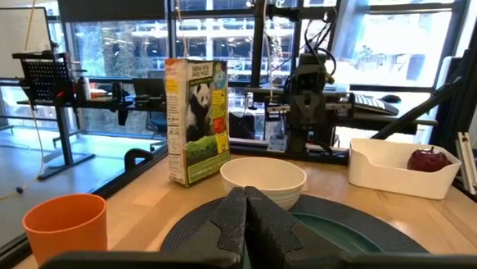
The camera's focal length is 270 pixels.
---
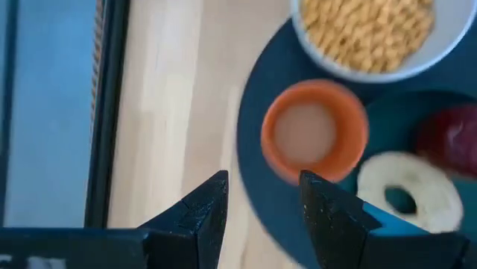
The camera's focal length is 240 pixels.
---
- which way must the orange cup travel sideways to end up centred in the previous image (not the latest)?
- right
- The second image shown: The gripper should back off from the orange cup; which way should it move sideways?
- left
